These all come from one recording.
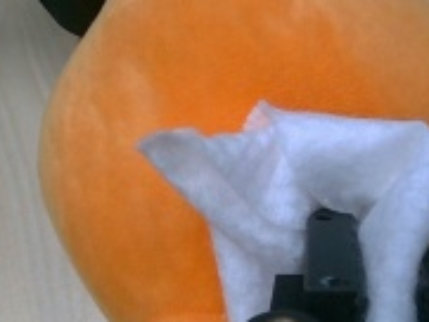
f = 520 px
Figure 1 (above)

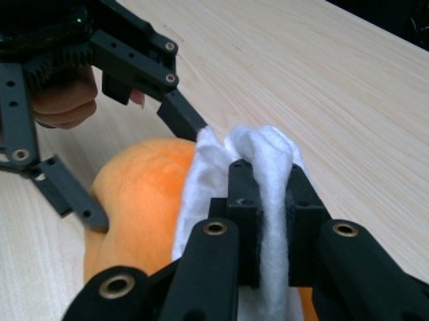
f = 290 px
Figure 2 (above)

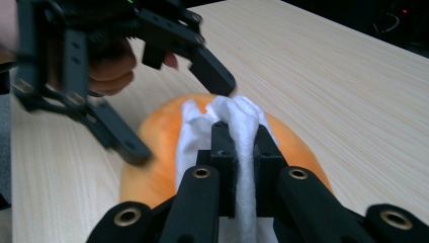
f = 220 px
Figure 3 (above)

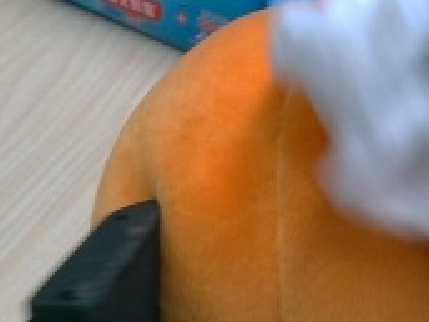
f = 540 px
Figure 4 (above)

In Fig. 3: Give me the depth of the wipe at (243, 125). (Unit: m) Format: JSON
{"result_m": 0.089}
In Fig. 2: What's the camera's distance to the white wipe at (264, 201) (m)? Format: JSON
{"result_m": 0.083}
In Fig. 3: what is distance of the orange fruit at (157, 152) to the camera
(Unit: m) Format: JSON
{"result_m": 0.100}
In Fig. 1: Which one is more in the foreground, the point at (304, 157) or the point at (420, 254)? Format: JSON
{"result": "point at (420, 254)"}
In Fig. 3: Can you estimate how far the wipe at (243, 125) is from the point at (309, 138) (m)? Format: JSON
{"result_m": 0.188}
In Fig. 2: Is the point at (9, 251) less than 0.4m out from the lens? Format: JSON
{"result": true}
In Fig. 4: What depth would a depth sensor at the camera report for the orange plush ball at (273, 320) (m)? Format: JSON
{"result_m": 0.075}
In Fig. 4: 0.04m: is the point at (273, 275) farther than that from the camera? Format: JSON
{"result": true}
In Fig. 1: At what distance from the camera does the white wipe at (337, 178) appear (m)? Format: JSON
{"result_m": 0.098}
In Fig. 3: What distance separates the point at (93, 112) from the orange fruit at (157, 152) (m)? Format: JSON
{"result_m": 0.042}
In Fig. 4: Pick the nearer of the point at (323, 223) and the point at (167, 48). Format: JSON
{"result": "point at (323, 223)"}
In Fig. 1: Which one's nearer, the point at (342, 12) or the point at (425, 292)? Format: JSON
{"result": "point at (425, 292)"}
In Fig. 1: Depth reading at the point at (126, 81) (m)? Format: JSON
{"result_m": 0.116}
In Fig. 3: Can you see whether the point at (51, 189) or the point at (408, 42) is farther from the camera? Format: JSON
{"result": "point at (408, 42)"}
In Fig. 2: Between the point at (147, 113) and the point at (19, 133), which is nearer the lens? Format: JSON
{"result": "point at (19, 133)"}
